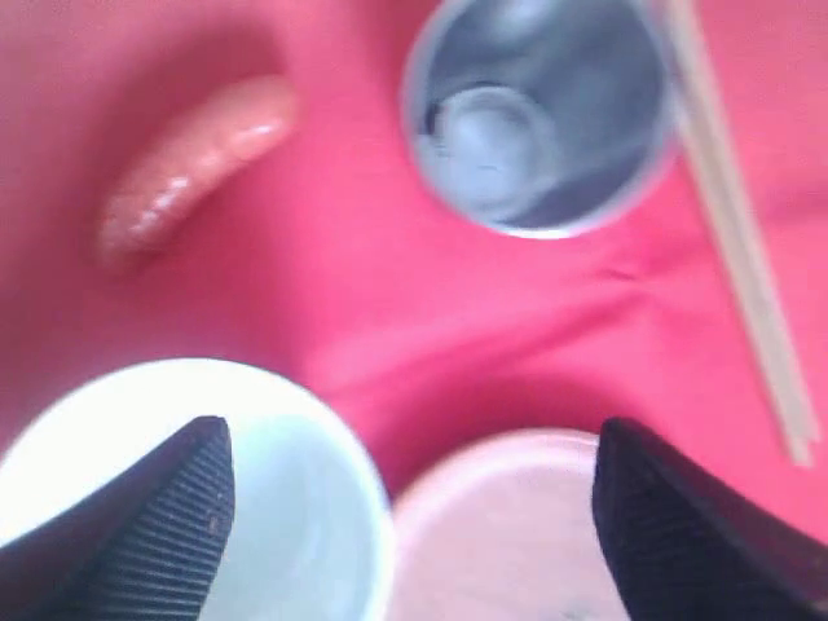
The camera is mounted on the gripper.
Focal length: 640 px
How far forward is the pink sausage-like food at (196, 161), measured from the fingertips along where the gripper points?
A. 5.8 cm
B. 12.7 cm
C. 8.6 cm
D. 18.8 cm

B

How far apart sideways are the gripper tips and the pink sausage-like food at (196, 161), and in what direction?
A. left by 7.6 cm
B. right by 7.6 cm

A

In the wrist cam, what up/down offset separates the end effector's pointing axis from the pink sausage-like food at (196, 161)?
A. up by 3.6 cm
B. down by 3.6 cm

A

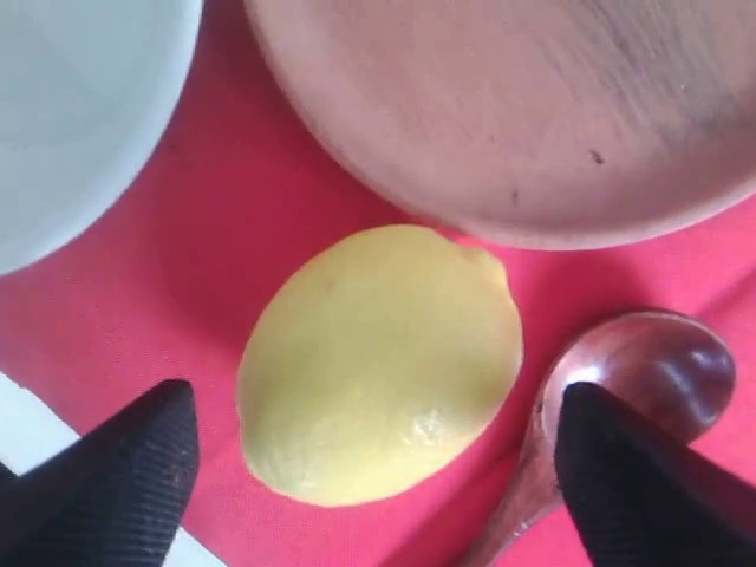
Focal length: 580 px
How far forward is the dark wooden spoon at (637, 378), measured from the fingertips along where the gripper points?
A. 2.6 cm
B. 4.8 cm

A

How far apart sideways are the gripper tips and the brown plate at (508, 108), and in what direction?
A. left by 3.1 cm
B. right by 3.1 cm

B

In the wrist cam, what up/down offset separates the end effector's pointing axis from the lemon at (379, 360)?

up by 1.4 cm

